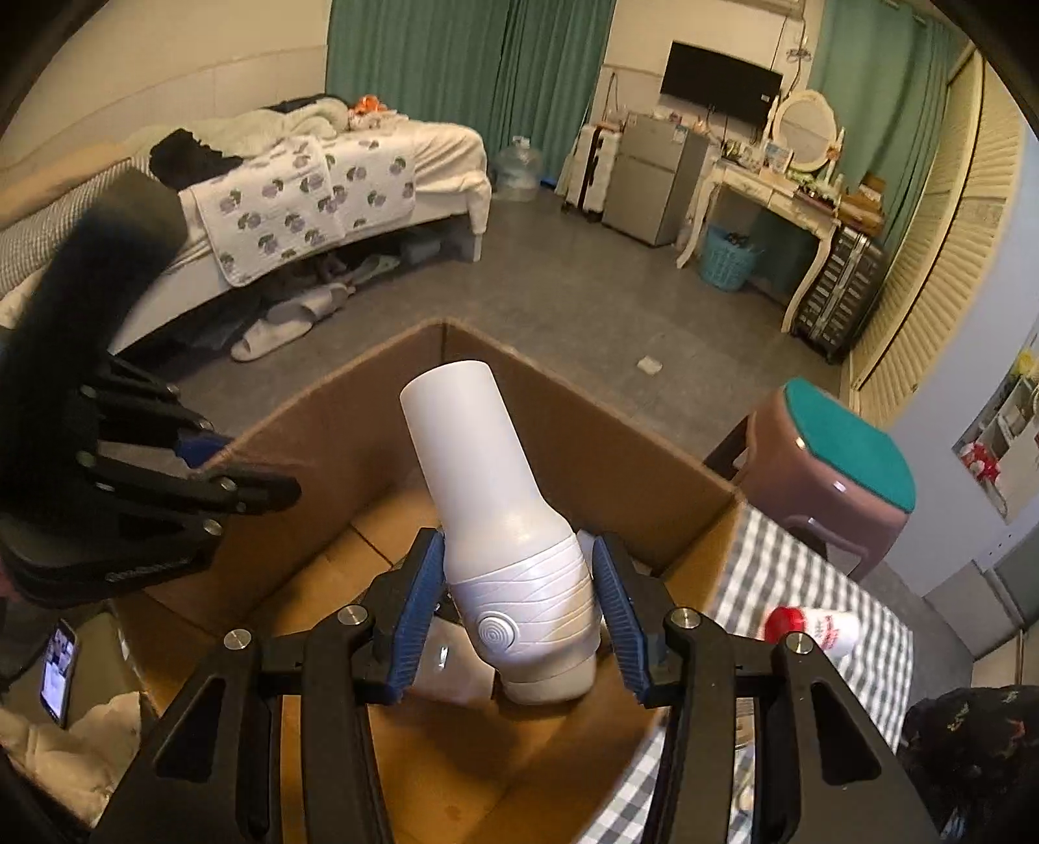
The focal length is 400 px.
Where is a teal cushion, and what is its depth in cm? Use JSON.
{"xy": [835, 435], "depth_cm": 46.1}
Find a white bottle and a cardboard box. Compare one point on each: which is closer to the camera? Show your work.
White bottle: pixel (517, 575), depth ~ 10.3 cm
Cardboard box: pixel (503, 772), depth ~ 14.9 cm
Depths: 10.3 < 14.9
Closer: white bottle
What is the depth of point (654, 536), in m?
0.199
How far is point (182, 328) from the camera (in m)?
1.069
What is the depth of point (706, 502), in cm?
17.0
